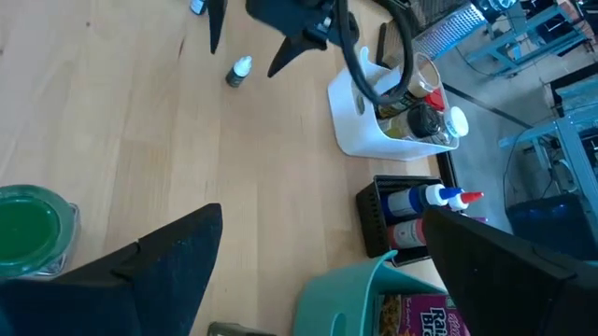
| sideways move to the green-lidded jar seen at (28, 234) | 14.0 centimeters to the left. |
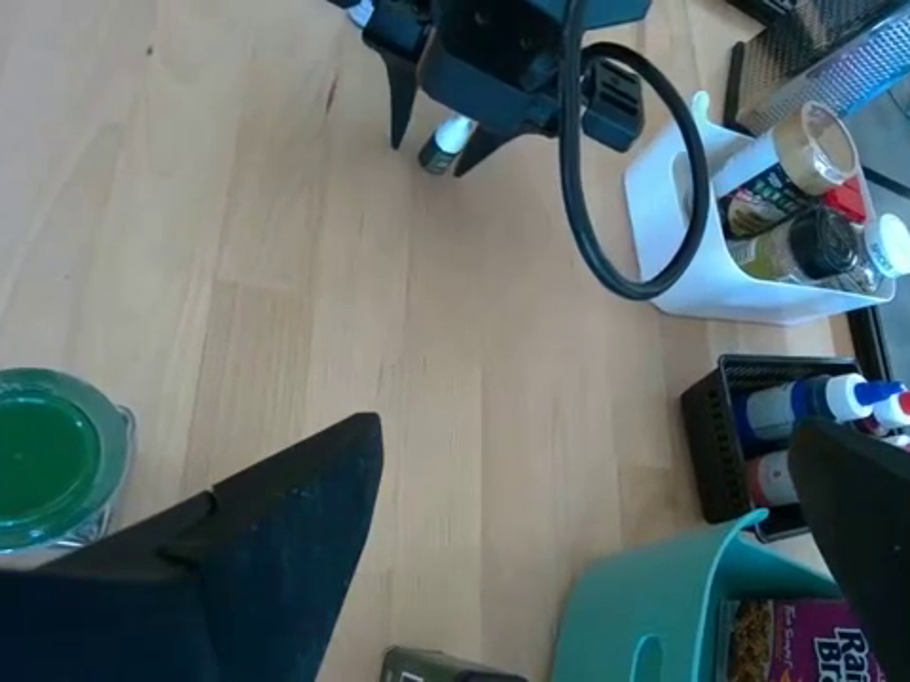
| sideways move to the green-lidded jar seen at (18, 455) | 13.6 centimeters to the left. |
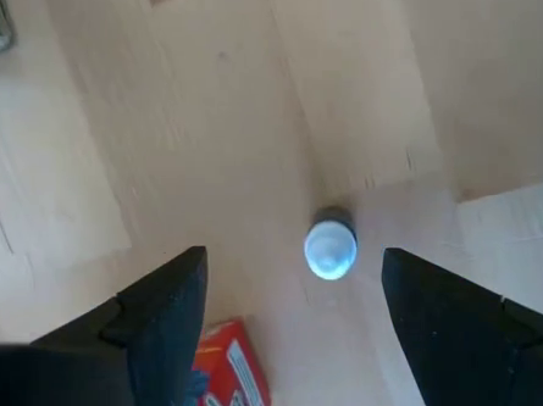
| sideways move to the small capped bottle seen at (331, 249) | 1.3 centimeters to the right. |
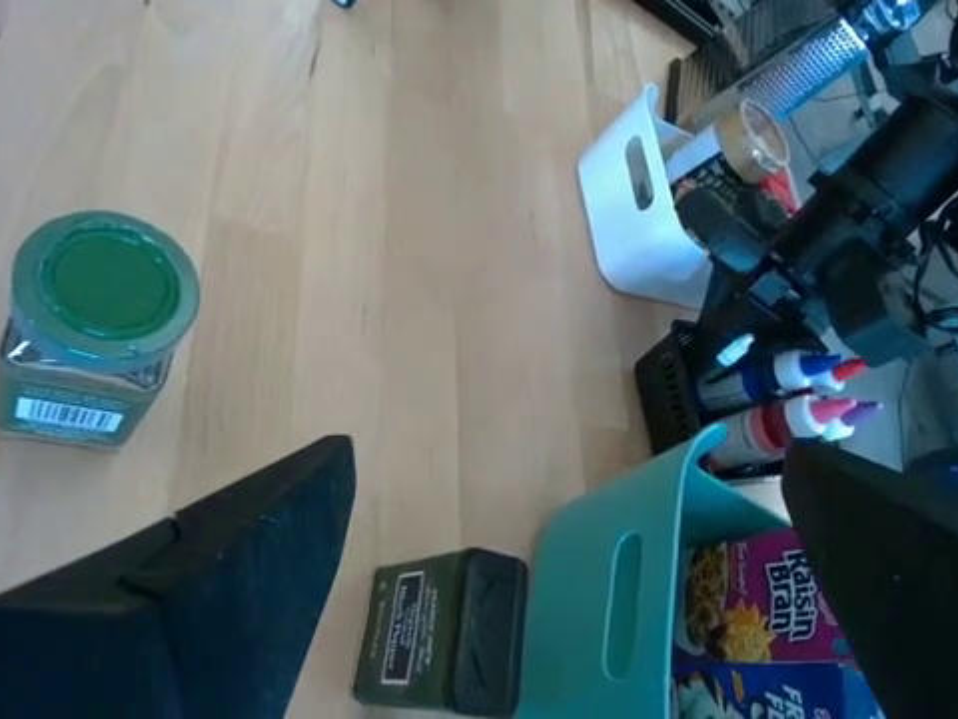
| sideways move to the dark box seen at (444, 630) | 3.7 centimeters to the left. |
